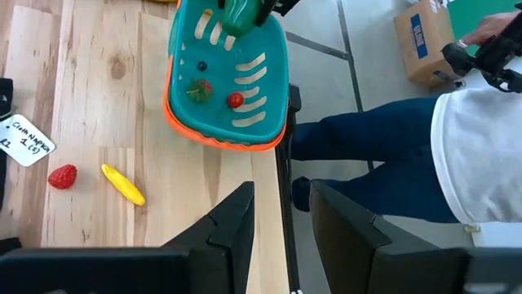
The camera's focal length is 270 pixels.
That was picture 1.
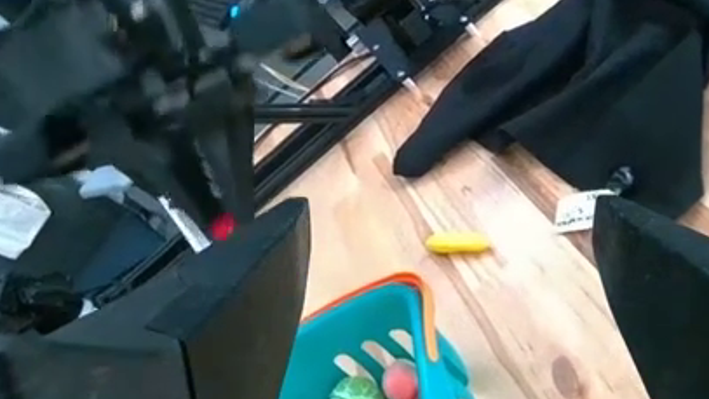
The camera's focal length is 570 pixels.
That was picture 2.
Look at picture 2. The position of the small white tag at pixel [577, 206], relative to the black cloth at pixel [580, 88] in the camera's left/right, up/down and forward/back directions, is 14 millimeters left, 100 millimeters down and 35 millimeters back.
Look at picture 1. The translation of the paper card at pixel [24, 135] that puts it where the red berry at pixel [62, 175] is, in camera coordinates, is 42 millimeters right, 43 millimeters down and 1 millimeter back.
